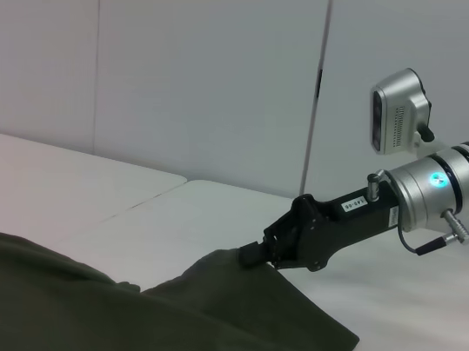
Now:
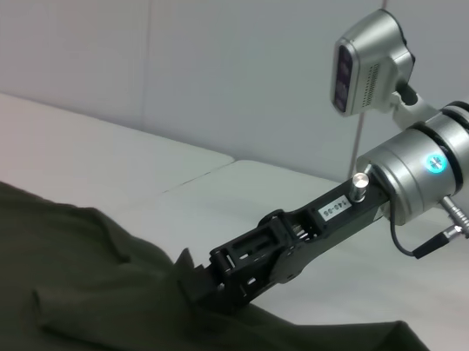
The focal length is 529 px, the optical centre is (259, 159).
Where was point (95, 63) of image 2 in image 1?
[42, 88]
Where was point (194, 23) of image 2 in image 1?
[142, 45]
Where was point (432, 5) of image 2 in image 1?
[372, 24]
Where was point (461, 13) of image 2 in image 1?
[399, 31]
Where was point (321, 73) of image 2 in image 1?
[269, 91]
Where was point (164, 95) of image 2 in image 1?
[114, 117]
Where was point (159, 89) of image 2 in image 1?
[109, 111]
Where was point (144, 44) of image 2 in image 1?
[91, 67]
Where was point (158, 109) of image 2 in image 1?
[109, 131]
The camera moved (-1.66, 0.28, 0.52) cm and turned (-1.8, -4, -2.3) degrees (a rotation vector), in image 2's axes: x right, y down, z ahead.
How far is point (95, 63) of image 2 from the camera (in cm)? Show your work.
Same point in image 1: (42, 88)
Lens distortion: small
Without the rotation = (42, 88) rotated by (1.8, 4, 2.3) degrees = (86, 65)
Shift in x = 86 − 95 = -9 px, too small to triangulate
Depth by eye ≈ 96.3 cm
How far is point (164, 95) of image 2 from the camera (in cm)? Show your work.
Same point in image 1: (114, 117)
Lens distortion: small
Without the rotation = (114, 117) rotated by (1.8, 4, 2.3) degrees = (155, 96)
Shift in x = 155 − 164 = -9 px, too small to triangulate
Depth by eye ≈ 92.3 cm
